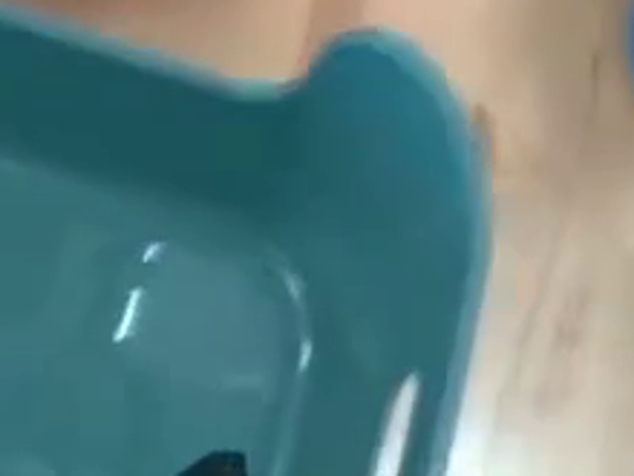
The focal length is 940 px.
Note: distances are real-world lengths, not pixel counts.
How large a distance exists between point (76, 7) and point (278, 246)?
7.7cm

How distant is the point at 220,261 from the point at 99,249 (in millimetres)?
27

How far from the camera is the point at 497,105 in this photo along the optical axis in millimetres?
238

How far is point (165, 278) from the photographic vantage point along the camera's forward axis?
21.2cm

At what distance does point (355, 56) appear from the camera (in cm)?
15.1

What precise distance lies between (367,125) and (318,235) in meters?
0.046

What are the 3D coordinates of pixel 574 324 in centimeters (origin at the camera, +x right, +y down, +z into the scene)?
(6.2, 2.1, 22.2)

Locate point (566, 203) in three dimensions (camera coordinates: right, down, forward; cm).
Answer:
(6.2, -0.8, 23.2)

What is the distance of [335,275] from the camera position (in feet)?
0.663

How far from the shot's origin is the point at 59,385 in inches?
7.90

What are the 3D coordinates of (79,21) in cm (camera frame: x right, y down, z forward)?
(-5.6, -5.1, 23.0)

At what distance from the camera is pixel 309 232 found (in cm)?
20.4

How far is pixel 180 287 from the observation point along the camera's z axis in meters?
0.212

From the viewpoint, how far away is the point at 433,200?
0.491 ft

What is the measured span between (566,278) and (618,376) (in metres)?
0.027

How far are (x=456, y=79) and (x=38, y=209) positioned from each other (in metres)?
0.106

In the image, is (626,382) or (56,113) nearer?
(56,113)

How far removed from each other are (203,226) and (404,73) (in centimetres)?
8.4

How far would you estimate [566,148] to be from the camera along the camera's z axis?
23.7 centimetres
